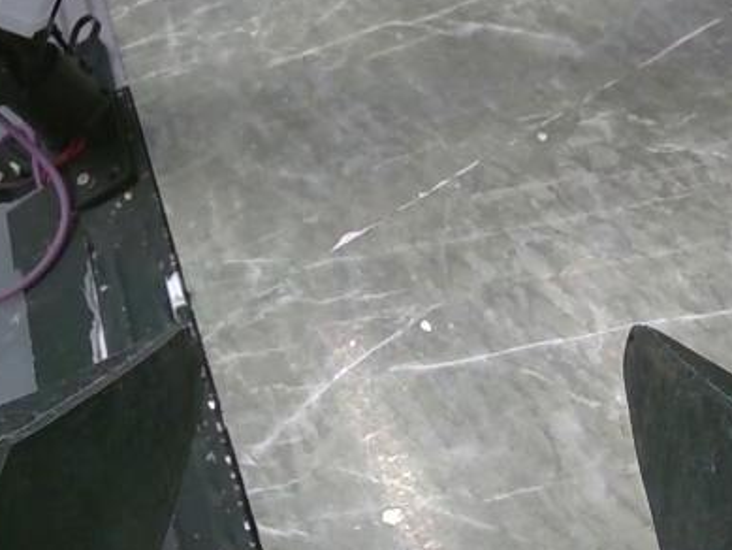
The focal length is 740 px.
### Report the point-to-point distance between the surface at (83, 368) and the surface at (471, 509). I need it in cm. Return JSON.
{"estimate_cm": 28.5}

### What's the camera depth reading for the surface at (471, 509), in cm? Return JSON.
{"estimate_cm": 37.1}

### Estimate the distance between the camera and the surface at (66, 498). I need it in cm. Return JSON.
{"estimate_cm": 10.1}

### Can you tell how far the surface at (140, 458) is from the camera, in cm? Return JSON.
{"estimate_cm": 12.4}

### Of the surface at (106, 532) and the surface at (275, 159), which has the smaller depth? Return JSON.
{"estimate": "surface at (106, 532)"}

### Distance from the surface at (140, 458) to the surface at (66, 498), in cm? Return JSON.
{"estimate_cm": 2.3}

